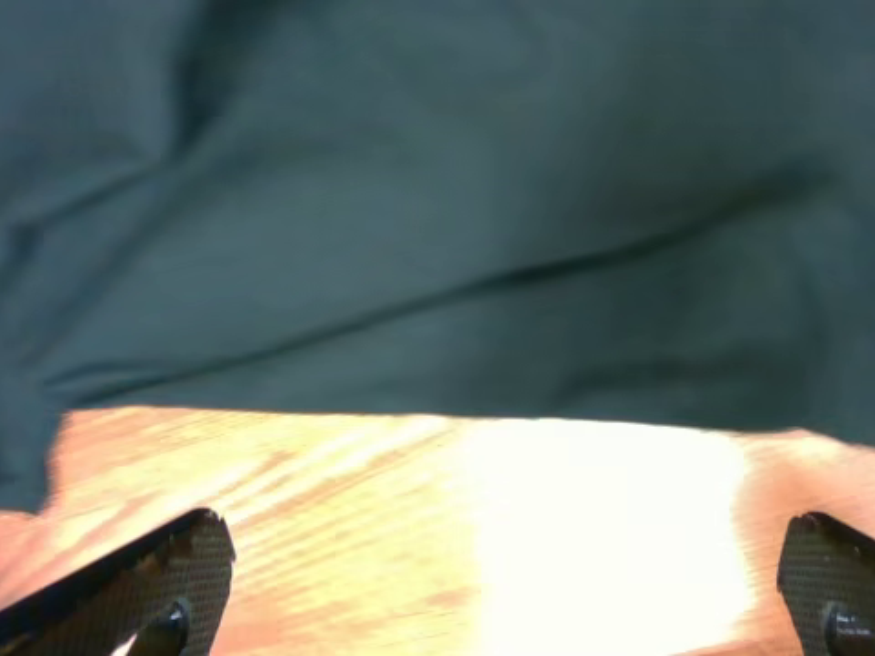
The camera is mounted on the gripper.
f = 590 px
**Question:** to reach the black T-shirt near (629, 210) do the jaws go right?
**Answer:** yep

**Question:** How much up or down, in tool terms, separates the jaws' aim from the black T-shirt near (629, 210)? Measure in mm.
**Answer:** up by 14 millimetres

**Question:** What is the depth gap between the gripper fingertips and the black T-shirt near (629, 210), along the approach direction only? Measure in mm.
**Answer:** 167 millimetres

